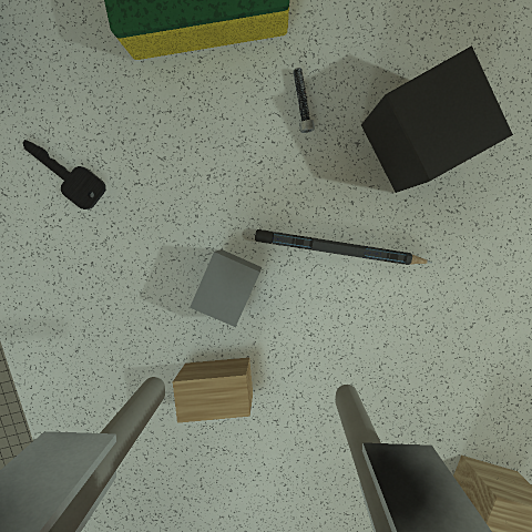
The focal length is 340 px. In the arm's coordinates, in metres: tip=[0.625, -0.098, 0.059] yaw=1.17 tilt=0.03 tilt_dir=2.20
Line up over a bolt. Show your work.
Bolt: at (303, 102)
Spot straight below the gripper: (261, 317)
Offset right in the picture ≈ 0.019 m
Offset up in the picture ≈ 0.139 m
Picture right, in the arm's axes = (cos(yaw), sin(yaw)) = (cos(1.17), sin(1.17)) = (0.390, 0.921)
Picture up, in the arm's axes = (-sin(yaw), cos(yaw)) = (-0.921, 0.390)
Move = offset right · picture right + offset up · picture up = 0.019 · (0.390, 0.921) + 0.139 · (-0.921, 0.390) = (-0.121, 0.072) m
New position = tip + move = (0.625, -0.098) + (-0.121, 0.072) = (0.504, -0.026) m
Distance to move = √((-0.121)² + 0.072²) = 0.141 m
Lined up before moving (within 0.02 m)? 0.141 ≥ 0.02, so no
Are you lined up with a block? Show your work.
Block: at (225, 287)
Spot straight below the gripper: (261, 317)
Offset right in the picture ≈ -0.021 m
Offset up in the picture ≈ 0.025 m
Picture right, in the arm's axes = (cos(yaw), sin(yaw)) = (cos(1.17), sin(1.17)) = (0.390, 0.921)
Picture up, in the arm's axes = (-sin(yaw), cos(yaw)) = (-0.921, 0.390)
Move = offset right · picture right + offset up · picture up = -0.021 · (0.390, 0.921) + 0.025 · (-0.921, 0.390) = (-0.031, -0.010) m
New position = tip + move = (0.625, -0.098) + (-0.031, -0.010) = (0.594, -0.108) m
Distance to move = √((-0.031)² + (-0.010)²) = 0.033 m
Lined up (within 0.02 m)? 0.033 ≥ 0.02, so no
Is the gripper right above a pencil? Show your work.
Pencil: at (338, 247)
Spot straight below the gripper: (261, 317)
Offset right in the picture ≈ 0.047 m
Offset up in the picture ≈ 0.050 m
Picture right, in the arm's axes = (cos(yaw), sin(yaw)) = (cos(1.17), sin(1.17)) = (0.390, 0.921)
Picture up, in the arm's axes = (-sin(yaw), cos(yaw)) = (-0.921, 0.390)
Move = offset right · picture right + offset up · picture up = 0.047 · (0.390, 0.921) + 0.050 · (-0.921, 0.390) = (-0.028, 0.063) m
New position = tip + move = (0.625, -0.098) + (-0.028, 0.063) = (0.597, -0.035) m
Distance to move = √((-0.028)² + 0.063²) = 0.069 m
Lined up (within 0.02 m)? 0.069 ≥ 0.02, so no
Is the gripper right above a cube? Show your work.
Cube: at (436, 122)
Spot straight below the gripper: (261, 317)
Offset right in the picture ≈ 0.085 m
Offset up in the picture ≈ 0.117 m
Picture right, in the arm's axes = (cos(yaw), sin(yaw)) = (cos(1.17), sin(1.17)) = (0.390, 0.921)
Picture up, in the arm's axes = (-sin(yaw), cos(yaw)) = (-0.921, 0.390)
Move = offset right · picture right + offset up · picture up = 0.085 · (0.390, 0.921) + 0.117 · (-0.921, 0.390) = (-0.075, 0.124) m
New position = tip + move = (0.625, -0.098) + (-0.075, 0.124) = (0.550, 0.026) m
Distance to move = √((-0.075)² + 0.124²) = 0.145 m
Lined up (within 0.02 m)? 0.145 ≥ 0.02, so no
